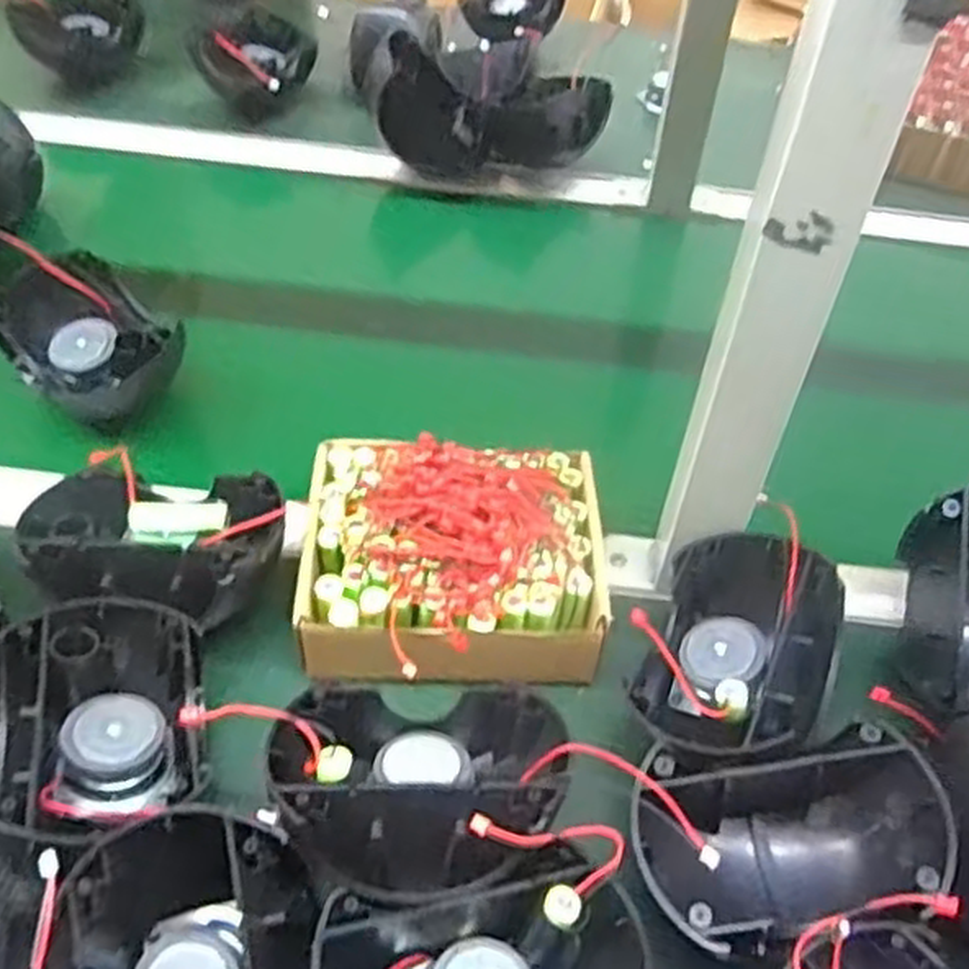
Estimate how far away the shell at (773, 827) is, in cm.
42.7
